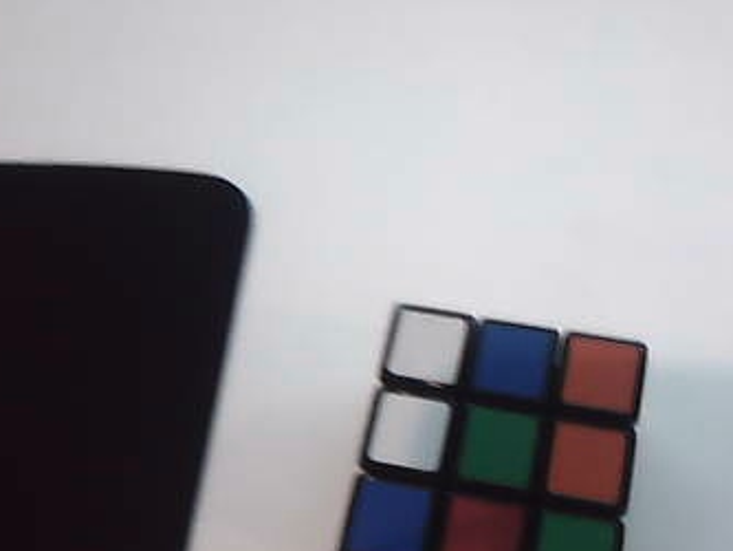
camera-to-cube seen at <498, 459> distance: 205 mm.
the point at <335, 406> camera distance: 275 mm.
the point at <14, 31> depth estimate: 336 mm.
